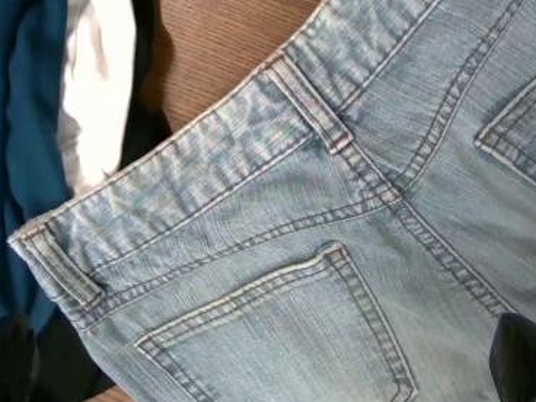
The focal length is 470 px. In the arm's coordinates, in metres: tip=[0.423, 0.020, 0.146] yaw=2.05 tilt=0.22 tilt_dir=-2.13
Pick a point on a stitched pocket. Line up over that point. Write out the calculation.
Stitched pocket: at (284, 359)
Spot straight below the gripper: (300, 156)
Error right in the image ≈ -0.006 m
Error up in the image ≈ -0.125 m
Image right, in the arm's axes = (cos(yaw), sin(yaw)) = (cos(2.05), sin(2.05)) = (-0.461, 0.887)
Image up, in the arm's axes = (-sin(yaw), cos(yaw)) = (-0.887, -0.461)
Move = error right · image right + error up · image up = -0.006 · (-0.461, 0.887) + (-0.125) · (-0.887, -0.461) = (0.114, 0.052) m
Goal = tip + move = (0.423, 0.020) + (0.114, 0.052) = (0.537, 0.072) m
Distance to move = √(0.114² + 0.052²) = 0.125 m
Lined up to begin with (within 0.02 m)? 0.125 ≥ 0.02, so no
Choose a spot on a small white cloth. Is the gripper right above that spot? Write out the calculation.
Small white cloth: at (99, 21)
Spot straight below the gripper: (300, 156)
Error right in the image ≈ -0.094 m
Error up in the image ≈ 0.066 m
Image right, in the arm's axes = (cos(yaw), sin(yaw)) = (cos(2.05), sin(2.05)) = (-0.461, 0.887)
Image up, in the arm's axes = (-sin(yaw), cos(yaw)) = (-0.887, -0.461)
Move = error right · image right + error up · image up = -0.094 · (-0.461, 0.887) + 0.066 · (-0.887, -0.461) = (-0.015, -0.114) m
Goal = tip + move = (0.423, 0.020) + (-0.015, -0.114) = (0.408, -0.094) m
Distance to move = √((-0.015)² + (-0.114)²) = 0.115 m
Lined up (within 0.02 m)? 0.115 ≥ 0.02, so no
